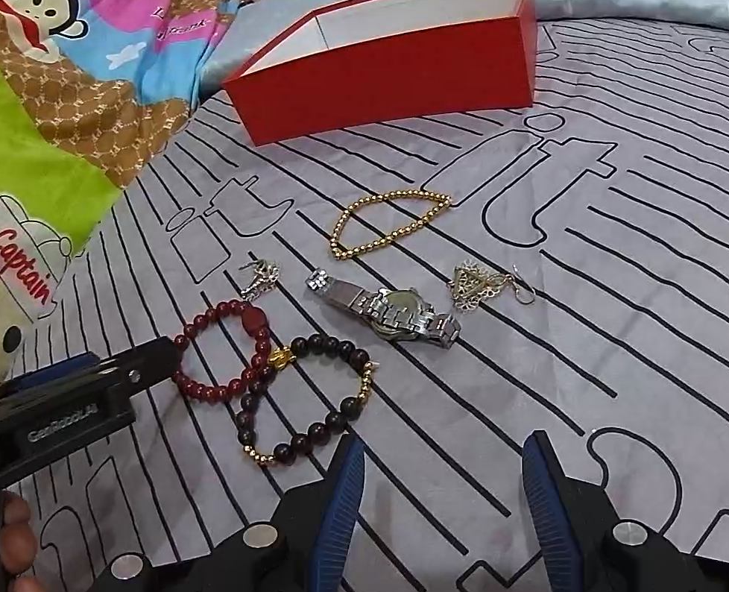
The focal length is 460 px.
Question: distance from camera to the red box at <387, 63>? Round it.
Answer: 28 cm

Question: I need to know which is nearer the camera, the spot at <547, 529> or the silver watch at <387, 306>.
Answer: the spot at <547, 529>

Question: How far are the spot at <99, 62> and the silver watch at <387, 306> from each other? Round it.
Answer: 62 cm

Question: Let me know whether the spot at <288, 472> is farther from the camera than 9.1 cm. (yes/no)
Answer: yes

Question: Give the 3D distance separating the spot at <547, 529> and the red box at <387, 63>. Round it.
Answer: 28 cm

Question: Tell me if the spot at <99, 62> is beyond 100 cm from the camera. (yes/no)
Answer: no

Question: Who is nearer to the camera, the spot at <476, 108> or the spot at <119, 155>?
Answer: the spot at <476, 108>

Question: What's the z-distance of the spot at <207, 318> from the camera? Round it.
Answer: 24 cm

